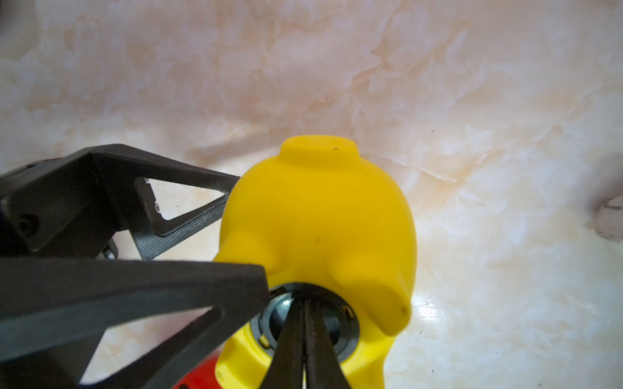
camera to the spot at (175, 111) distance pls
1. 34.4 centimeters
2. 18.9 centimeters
2.
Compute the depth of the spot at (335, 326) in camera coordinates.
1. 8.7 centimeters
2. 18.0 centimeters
1.
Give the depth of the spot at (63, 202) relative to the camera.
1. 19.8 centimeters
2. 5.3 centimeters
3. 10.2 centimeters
3.
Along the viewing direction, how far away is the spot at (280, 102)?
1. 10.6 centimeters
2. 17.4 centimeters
2.
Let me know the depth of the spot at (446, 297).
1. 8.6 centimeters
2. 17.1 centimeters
2.
